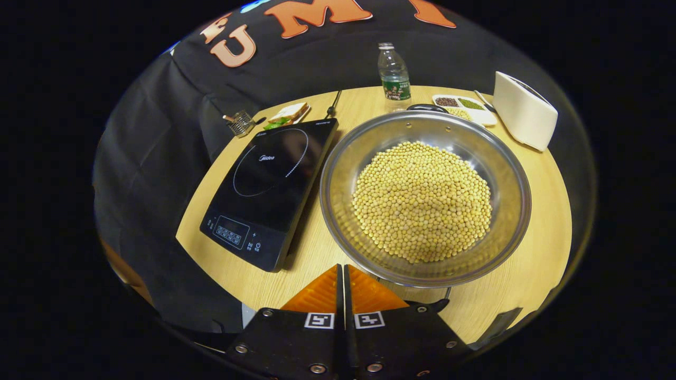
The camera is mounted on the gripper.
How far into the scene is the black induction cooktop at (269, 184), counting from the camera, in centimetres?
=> 25.6 centimetres.
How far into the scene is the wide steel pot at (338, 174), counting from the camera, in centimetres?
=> 22.5 centimetres.
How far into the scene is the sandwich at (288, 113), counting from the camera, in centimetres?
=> 42.3 centimetres.
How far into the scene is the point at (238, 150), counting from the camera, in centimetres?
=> 49.0 centimetres.
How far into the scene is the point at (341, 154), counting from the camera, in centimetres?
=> 22.7 centimetres.
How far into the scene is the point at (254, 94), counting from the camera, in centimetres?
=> 65.6 centimetres.
